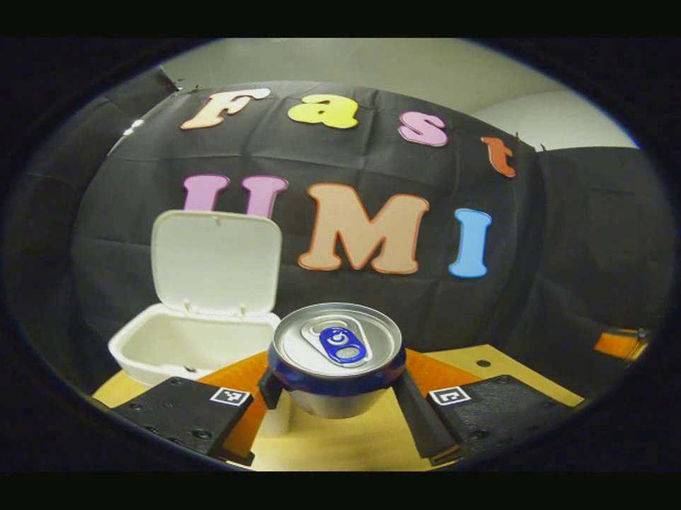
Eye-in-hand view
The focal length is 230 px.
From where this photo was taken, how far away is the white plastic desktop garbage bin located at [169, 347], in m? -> 0.262
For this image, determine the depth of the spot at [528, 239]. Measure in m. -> 0.643
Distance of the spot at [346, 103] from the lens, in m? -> 0.597
